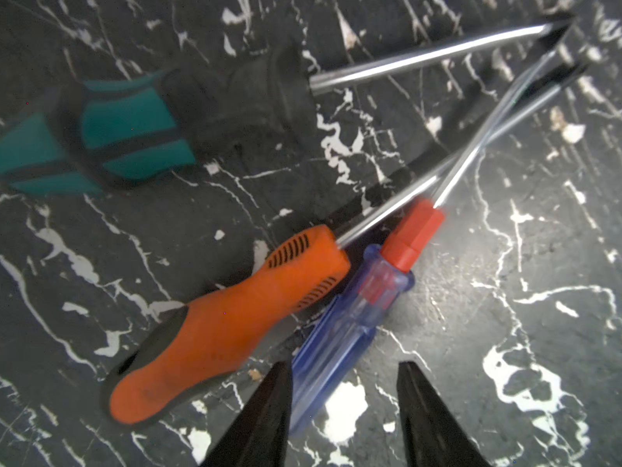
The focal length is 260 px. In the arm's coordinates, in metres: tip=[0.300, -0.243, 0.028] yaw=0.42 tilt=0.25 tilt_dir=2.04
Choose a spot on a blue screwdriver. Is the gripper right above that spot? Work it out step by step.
Blue screwdriver: pixel (346, 320)
Where the gripper would land: (347, 373)
Gap right in the image ≈ 0.000 m
Gap up in the image ≈ 0.021 m
Image right, in the arm's axes = (cos(yaw), sin(yaw)) = (cos(0.42), sin(0.42)) = (0.913, 0.408)
Image up, in the arm's axes = (-sin(yaw), cos(yaw)) = (-0.408, 0.913)
Move = gap right · image right + gap up · image up = 0.000 · (0.913, 0.408) + 0.021 · (-0.408, 0.913) = (-0.009, 0.019) m
Target = tip + move = (0.300, -0.243) + (-0.009, 0.019) = (0.291, -0.224) m
Distance to move = √((-0.009)² + 0.019²) = 0.021 m
Lined up (within 0.02 m)? 0.021 ≥ 0.02, so no
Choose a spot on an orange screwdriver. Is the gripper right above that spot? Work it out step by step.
Orange screwdriver: pixel (223, 327)
Where the gripper would land: (347, 373)
Gap right in the image ≈ -0.041 m
Gap up in the image ≈ 0.021 m
Image right, in the arm's axes = (cos(yaw), sin(yaw)) = (cos(0.42), sin(0.42)) = (0.913, 0.408)
Image up, in the arm's axes = (-sin(yaw), cos(yaw)) = (-0.408, 0.913)
Move = gap right · image right + gap up · image up = -0.041 · (0.913, 0.408) + 0.021 · (-0.408, 0.913) = (-0.046, 0.002) m
Target = tip + move = (0.300, -0.243) + (-0.046, 0.002) = (0.254, -0.241) m
Distance to move = √((-0.046)² + 0.002²) = 0.046 m
Lined up (within 0.02 m)? 0.046 ≥ 0.02, so no
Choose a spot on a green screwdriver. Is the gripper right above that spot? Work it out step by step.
Green screwdriver: pixel (103, 137)
Where the gripper would land: (347, 373)
Gap right in the image ≈ -0.065 m
Gap up in the image ≈ 0.077 m
Image right, in the arm's axes = (cos(yaw), sin(yaw)) = (cos(0.42), sin(0.42)) = (0.913, 0.408)
Image up, in the arm's axes = (-sin(yaw), cos(yaw)) = (-0.408, 0.913)
Move = gap right · image right + gap up · image up = -0.065 · (0.913, 0.408) + 0.077 · (-0.408, 0.913) = (-0.091, 0.044) m
Target = tip + move = (0.300, -0.243) + (-0.091, 0.044) = (0.209, -0.199) m
Distance to move = √((-0.091)² + 0.044²) = 0.101 m
Lined up (within 0.02 m)? 0.101 ≥ 0.02, so no
